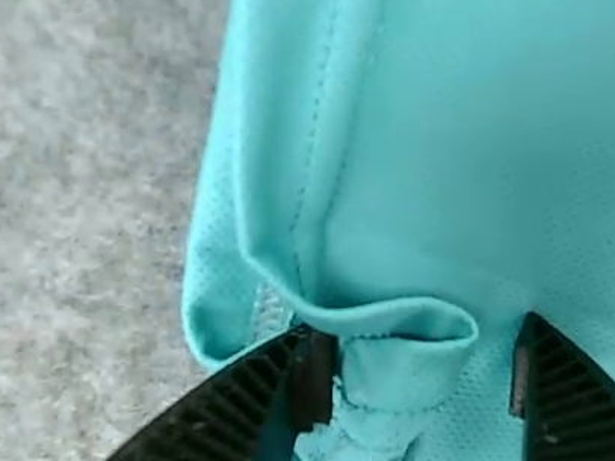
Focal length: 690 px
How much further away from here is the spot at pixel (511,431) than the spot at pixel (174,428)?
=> 3.4cm
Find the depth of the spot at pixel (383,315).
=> 11.5cm
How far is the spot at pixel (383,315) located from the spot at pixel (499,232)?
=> 2.4cm
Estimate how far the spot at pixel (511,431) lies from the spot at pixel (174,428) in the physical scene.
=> 6.7cm
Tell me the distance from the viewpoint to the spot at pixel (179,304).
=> 12.0cm
